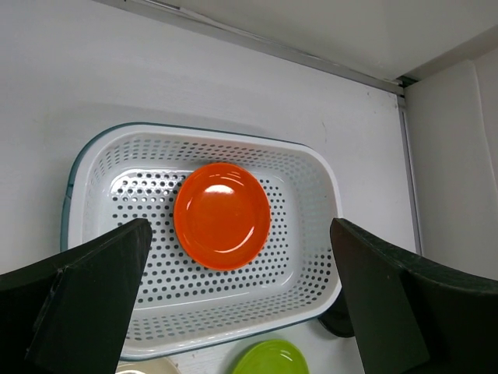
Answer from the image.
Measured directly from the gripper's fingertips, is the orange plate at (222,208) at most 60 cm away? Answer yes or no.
Yes
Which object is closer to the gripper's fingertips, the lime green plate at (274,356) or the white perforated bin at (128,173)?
The white perforated bin
